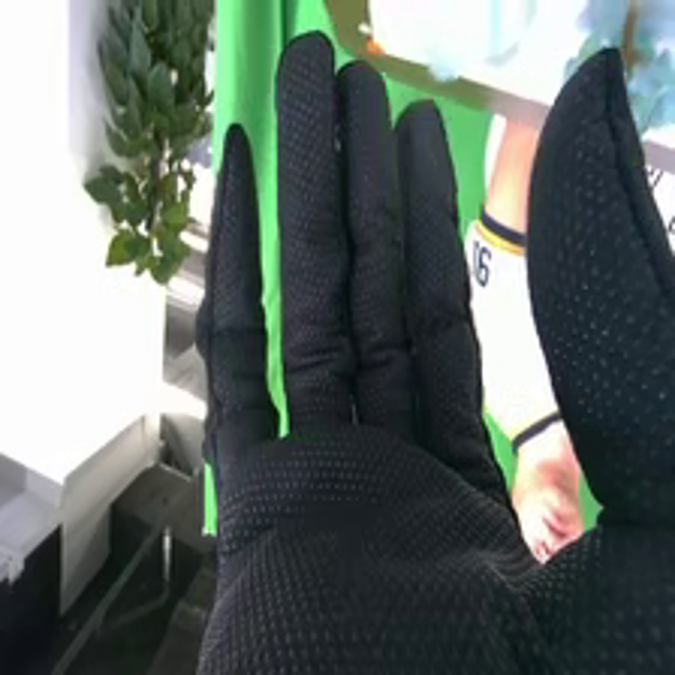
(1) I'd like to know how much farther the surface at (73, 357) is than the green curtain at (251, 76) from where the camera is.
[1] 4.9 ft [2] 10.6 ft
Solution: 1
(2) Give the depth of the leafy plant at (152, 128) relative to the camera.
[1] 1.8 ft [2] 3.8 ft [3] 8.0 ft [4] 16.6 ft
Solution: 3
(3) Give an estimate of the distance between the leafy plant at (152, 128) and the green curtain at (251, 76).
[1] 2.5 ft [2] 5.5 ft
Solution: 2
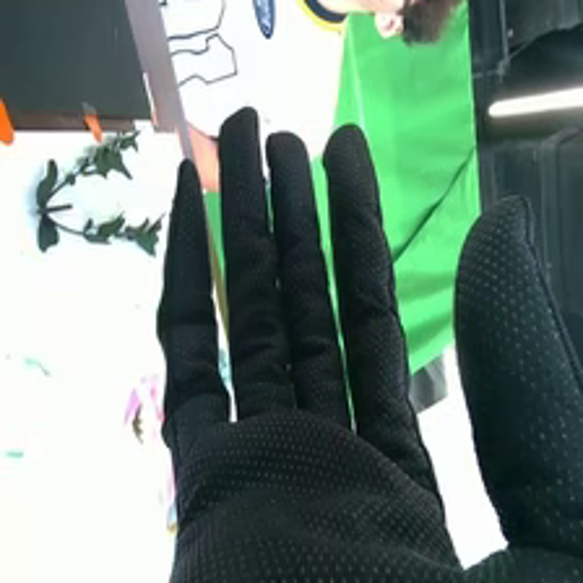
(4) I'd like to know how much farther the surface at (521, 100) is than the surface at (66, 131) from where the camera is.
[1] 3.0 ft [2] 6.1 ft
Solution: 2
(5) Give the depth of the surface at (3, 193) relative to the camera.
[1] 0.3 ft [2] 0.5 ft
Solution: 2
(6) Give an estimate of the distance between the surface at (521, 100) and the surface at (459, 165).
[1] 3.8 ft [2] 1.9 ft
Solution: 1
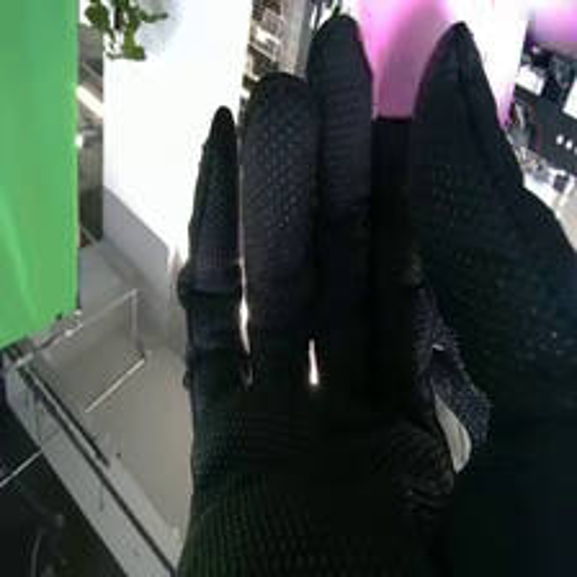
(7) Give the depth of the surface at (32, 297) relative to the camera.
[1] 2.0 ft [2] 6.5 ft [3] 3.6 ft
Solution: 3
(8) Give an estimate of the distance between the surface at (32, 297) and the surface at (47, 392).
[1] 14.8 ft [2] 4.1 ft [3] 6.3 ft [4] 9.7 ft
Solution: 2
